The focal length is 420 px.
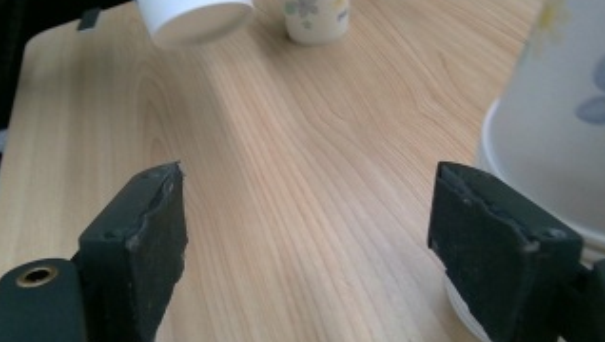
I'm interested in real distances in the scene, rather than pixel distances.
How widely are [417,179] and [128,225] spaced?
0.20 metres

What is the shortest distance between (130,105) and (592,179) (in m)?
0.32

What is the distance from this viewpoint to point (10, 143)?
12.88 inches

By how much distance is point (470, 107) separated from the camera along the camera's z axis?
28.0 cm

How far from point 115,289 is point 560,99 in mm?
102

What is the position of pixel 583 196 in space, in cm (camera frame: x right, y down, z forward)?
(6.8, 0.6, 10.5)

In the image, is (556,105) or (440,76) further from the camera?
(440,76)

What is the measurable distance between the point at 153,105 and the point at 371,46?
0.18 metres

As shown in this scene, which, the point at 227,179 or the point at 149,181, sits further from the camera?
the point at 227,179

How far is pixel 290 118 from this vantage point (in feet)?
0.97

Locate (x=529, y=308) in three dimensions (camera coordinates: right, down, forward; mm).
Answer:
(38, 23, 71)

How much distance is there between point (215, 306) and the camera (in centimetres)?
21.0

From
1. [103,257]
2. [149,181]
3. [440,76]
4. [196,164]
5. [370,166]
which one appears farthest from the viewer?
[440,76]

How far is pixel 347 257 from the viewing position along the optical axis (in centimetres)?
21.9

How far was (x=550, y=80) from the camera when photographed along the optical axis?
100mm

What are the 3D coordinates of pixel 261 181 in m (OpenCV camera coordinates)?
(-0.026, 0.007, 0.262)

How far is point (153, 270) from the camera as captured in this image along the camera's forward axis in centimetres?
7.2

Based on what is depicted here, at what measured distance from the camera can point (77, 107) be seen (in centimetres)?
34.6

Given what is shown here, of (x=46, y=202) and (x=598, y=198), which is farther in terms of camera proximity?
(x=46, y=202)

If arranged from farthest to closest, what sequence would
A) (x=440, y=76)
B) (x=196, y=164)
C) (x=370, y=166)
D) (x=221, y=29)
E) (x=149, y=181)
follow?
(x=440, y=76) > (x=196, y=164) > (x=370, y=166) > (x=221, y=29) > (x=149, y=181)

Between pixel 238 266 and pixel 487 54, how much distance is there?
238 mm

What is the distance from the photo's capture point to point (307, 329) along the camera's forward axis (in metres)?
0.20

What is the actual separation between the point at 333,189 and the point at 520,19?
0.22m
